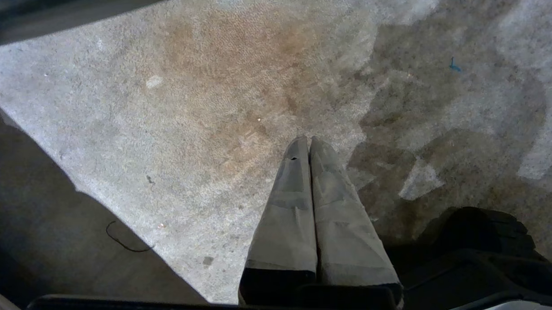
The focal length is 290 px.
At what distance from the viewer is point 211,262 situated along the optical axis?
55.0cm

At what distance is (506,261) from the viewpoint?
30.9 centimetres

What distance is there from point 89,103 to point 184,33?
0.195m

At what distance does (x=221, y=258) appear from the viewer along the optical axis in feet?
1.794

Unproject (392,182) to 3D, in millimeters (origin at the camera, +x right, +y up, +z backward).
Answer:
(199, -48, -494)

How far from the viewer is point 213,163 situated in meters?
0.495

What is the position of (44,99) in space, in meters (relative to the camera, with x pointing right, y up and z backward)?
(-0.376, 0.090, -0.476)

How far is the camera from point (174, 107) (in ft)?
1.548

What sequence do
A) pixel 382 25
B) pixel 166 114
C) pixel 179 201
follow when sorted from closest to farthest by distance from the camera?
pixel 382 25, pixel 166 114, pixel 179 201

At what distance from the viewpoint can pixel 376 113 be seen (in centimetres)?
46.4

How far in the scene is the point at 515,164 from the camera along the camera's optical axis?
0.478 m

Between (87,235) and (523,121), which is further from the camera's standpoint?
(87,235)

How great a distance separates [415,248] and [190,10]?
1.806ft

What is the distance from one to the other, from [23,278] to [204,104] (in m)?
0.521

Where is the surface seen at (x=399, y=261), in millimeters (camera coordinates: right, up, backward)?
(221, -193, -514)

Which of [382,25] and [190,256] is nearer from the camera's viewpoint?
[382,25]

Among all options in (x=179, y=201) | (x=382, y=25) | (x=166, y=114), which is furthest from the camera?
(x=179, y=201)

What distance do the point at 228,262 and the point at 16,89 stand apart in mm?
456

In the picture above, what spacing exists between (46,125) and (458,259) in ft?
2.077

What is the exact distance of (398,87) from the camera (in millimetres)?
452

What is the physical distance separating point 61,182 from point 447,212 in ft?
2.247

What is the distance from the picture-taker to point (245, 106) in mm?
467
